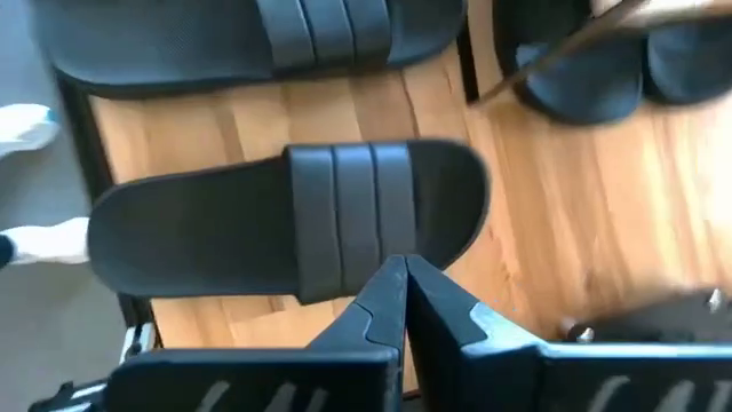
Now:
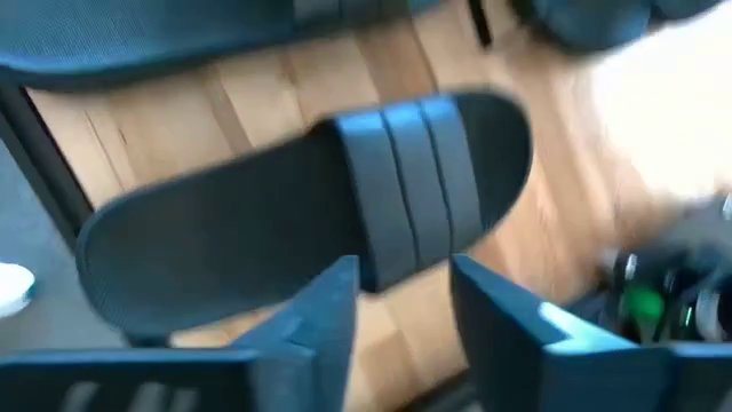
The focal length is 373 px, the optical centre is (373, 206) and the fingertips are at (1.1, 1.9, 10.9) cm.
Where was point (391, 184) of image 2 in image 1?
[327, 209]
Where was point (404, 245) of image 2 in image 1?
[331, 265]
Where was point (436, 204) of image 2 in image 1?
[368, 235]
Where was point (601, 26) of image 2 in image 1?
[585, 101]
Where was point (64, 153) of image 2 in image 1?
[104, 143]
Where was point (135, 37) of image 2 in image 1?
[159, 63]
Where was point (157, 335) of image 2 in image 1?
[138, 299]
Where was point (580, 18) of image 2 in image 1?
[563, 90]
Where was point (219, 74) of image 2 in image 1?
[229, 100]
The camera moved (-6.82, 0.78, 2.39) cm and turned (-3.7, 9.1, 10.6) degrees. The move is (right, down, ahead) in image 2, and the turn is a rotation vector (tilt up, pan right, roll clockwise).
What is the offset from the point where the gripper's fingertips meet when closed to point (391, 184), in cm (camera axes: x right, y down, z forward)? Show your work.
Match in image 1: (327, 209)
Lens distortion: small
With the camera's turn undone = (327, 209) rotated by (3.7, -9.1, -10.6) degrees = (265, 199)
Parallax in x = 265 − 391 = -126 px
Pixels from centre = 265 − 373 = -108 px
Depth = (focal length × move right − pixels from centre × move ahead) ÷ parallax = (373 × (-6.82) − (-108) × 2.39) ÷ (-126) = (-2543.86 − (-258.12)) ÷ (-126) = -2285.74 ÷ (-126) = 18.1 cm
Right of the camera = (x − centre x) × depth ÷ focal length = (391 − 373) × 18.1 ÷ 373 = 0.9 cm
Down from the camera = (y − centre y) × depth ÷ focal length = (184 − 206) × 18.1 ÷ 373 = -1.1 cm
From the fingertips = (right, down, depth) − fingertips = (0.9, -1.1, 18.1) − (1.1, 1.9, 10.9) = (-0.2, -3.0, 7.2) cm
Would the fingertips close on that exact spot? no
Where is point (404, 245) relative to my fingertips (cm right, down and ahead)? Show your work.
Match in image 1: (331, 265)
Lens distortion: small
With the camera's turn undone = (331, 265) rotated by (3.7, -9.1, -10.6) degrees = (280, 254)
Parallax in x = 280 − 404 = -124 px
Pixels from centre = 280 − 373 = -93 px
Depth = (focal length × move right − pixels from centre × move ahead) ÷ parallax = (373 × (-6.82) − (-93) × 2.39) ÷ (-124) = (-2543.86 − (-222.27)) ÷ (-124) = -2321.59 ÷ (-124) = 18.7 cm
Right of the camera = (x − centre x) × depth ÷ focal length = (404 − 373) × 18.7 ÷ 373 = 1.6 cm
Down from the camera = (y − centre y) × depth ÷ focal length = (245 − 206) × 18.7 ÷ 373 = 2.0 cm
From the fingertips = (right, down, depth) − fingertips = (1.6, 2.0, 18.7) − (1.1, 1.9, 10.9) = (0.5, 0.1, 7.8) cm
Would the fingertips close on that exact spot? no
